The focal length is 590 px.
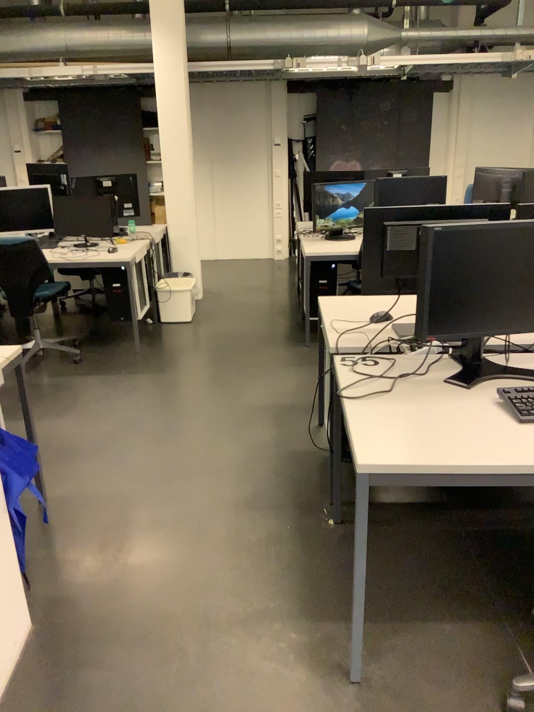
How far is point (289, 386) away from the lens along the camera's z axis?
3.81 m

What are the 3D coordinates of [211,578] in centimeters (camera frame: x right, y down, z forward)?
(-20, 84, 215)

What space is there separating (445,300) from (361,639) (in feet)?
3.63

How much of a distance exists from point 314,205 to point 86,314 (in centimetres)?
204

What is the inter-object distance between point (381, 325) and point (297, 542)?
0.96m

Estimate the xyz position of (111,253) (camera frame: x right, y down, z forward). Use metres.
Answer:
(-1.15, -0.71, 4.43)

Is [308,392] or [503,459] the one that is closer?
[503,459]

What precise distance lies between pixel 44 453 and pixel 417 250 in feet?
6.84

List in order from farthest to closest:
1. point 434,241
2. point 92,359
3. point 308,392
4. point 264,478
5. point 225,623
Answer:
point 92,359 > point 308,392 > point 264,478 > point 225,623 > point 434,241

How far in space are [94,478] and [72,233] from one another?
8.64ft

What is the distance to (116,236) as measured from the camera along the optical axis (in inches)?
184

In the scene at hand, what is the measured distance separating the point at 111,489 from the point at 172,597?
0.79 metres

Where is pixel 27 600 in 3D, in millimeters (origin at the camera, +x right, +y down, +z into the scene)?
(-819, 870, 2043)

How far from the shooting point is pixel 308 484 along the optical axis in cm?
274

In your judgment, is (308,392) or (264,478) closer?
(264,478)

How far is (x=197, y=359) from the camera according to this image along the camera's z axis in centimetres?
431

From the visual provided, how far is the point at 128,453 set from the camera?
304 cm

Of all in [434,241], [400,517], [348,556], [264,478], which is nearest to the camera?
[434,241]

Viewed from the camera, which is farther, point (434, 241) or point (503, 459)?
point (434, 241)

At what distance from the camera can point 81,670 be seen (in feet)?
5.88

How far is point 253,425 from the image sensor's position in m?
3.32

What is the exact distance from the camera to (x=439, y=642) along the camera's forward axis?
6.09ft

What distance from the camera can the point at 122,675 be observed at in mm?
1768
